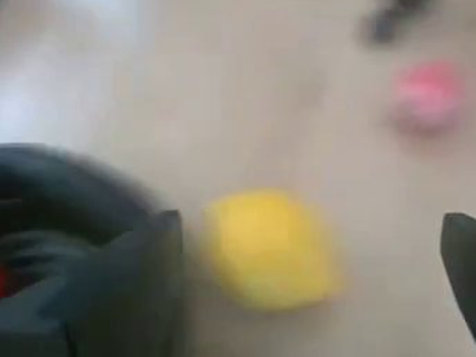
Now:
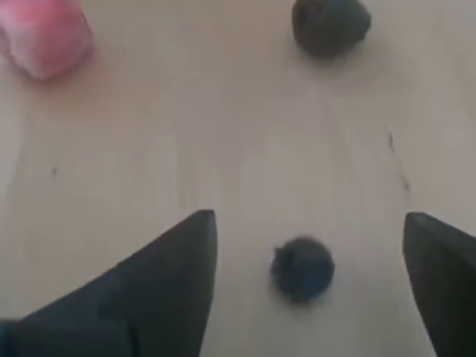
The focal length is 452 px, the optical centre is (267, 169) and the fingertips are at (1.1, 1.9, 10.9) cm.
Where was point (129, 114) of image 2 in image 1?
out of view
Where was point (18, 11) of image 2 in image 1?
[427, 89]
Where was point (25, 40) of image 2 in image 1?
[431, 110]
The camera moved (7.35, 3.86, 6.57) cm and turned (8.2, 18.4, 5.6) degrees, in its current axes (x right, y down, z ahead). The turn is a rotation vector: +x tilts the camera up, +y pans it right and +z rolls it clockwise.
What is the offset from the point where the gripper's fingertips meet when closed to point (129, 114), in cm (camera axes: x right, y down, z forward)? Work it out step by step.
Same point in image 1: out of view, so can't triangulate
Depth by eye ≈ 14.0 cm
Right of the camera = (x - centre x) · depth / focal length = (129 - 267) · 14.0 / 452 = -4.3 cm
Down from the camera = (y - centre y) · depth / focal length = (114 - 169) · 14.0 / 452 = -1.7 cm
Offset = (right, down, depth) - fingertips = (-4.3, -1.7, 14.0) - (1.1, 1.9, 10.9) = (-5.4, -3.6, 3.1) cm
Between the fingers? no
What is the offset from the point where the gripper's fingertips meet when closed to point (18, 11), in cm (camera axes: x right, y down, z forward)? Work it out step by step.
Same point in image 1: (427, 89)
Lens distortion: small
Corrected for the turn = (427, 89) rotated by (-8.2, -18.4, -5.6) degrees = (270, 150)
Disparity in x = 270 - 18 = 252 px
Pixels from centre = 270 - 267 = 3 px
Depth = (focal length · move right - pixels from centre · move ahead) / disparity = (452 · 7.35 - 3 · 6.57) / 252 = (3322.2 - 19.71) / 252 = 3302.49 / 252 = 13.1 cm
Right of the camera = (x - centre x) · depth / focal length = (18 - 267) · 13.1 / 452 = -7.2 cm
Down from the camera = (y - centre y) · depth / focal length = (11 - 169) · 13.1 / 452 = -4.6 cm
Offset = (right, down, depth) - fingertips = (-7.2, -4.6, 13.1) - (1.1, 1.9, 10.9) = (-8.3, -6.5, 2.2) cm
Between the fingers? no
